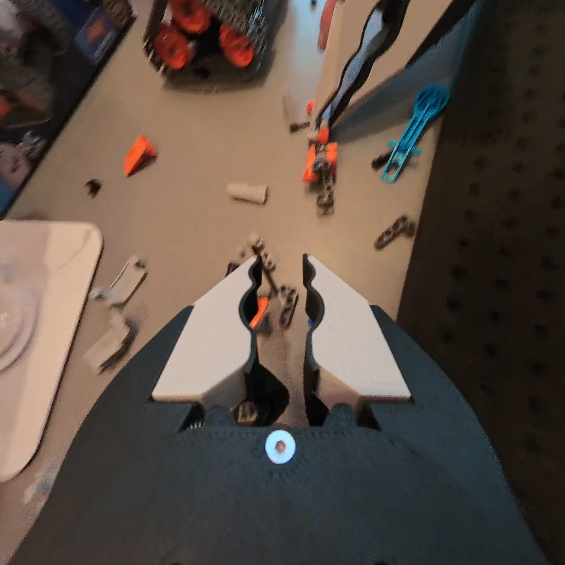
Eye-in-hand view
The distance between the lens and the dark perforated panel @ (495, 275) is 15.2 cm.
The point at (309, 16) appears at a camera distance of 26.6 cm.
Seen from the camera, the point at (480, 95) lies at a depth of 18.4 cm.
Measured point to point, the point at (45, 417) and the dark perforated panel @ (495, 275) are 36.0 cm apart.
